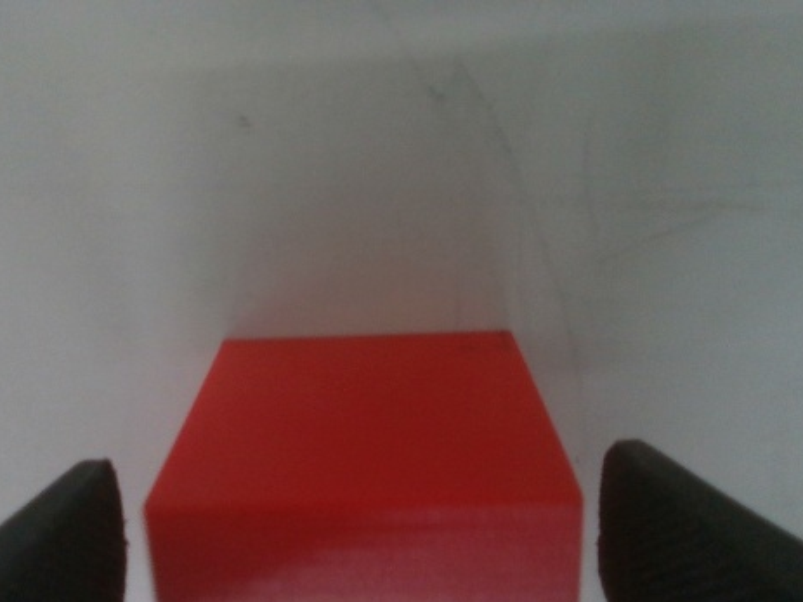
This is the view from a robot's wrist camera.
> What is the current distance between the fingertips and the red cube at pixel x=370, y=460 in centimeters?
1.6 cm.
